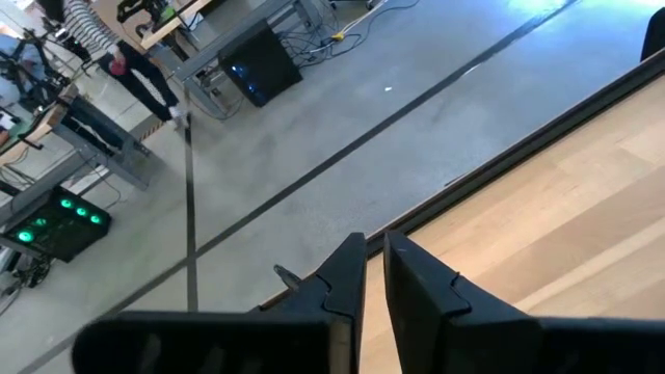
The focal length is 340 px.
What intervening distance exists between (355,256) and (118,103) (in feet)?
15.472

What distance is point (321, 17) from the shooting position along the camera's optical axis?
116.66 inches

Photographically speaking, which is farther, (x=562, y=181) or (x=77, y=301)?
(x=77, y=301)

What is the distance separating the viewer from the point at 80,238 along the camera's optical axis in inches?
110.30

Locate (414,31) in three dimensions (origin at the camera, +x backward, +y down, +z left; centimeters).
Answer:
(-237.2, -112.6, -55.6)

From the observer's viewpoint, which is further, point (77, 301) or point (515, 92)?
point (77, 301)

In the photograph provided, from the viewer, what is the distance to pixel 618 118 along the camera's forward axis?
1.402 ft

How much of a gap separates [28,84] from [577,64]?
3.660 metres

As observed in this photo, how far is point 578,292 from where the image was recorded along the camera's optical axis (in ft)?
1.122

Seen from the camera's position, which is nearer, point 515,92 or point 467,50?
point 515,92

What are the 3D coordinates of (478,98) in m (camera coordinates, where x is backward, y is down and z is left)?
(-1.725, -0.476, -0.736)

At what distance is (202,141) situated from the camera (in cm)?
292.5

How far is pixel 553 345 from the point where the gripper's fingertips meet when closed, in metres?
0.076

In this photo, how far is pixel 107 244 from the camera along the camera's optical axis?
2.682 m

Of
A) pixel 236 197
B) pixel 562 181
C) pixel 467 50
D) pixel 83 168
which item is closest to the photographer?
pixel 562 181

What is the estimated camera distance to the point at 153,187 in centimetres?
287.5

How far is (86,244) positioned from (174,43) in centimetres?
185.0

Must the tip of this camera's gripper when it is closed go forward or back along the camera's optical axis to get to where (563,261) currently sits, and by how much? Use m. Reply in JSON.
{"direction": "forward", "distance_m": 0.255}

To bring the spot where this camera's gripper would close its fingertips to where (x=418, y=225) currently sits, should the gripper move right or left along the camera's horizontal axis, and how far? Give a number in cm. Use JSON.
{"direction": "right", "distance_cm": 10.6}

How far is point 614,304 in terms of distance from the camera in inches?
12.73

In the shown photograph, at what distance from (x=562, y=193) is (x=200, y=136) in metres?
3.032

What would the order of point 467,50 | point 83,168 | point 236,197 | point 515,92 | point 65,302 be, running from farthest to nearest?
1. point 83,168
2. point 65,302
3. point 236,197
4. point 467,50
5. point 515,92

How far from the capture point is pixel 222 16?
2.764m

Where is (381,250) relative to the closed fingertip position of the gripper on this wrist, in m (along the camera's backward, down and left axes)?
(-0.370, 0.067, -0.056)

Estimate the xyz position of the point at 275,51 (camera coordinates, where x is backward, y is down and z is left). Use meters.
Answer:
(-2.557, -1.061, 0.456)

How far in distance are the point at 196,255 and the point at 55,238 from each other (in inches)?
63.47

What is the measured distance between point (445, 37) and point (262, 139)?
4.676 feet
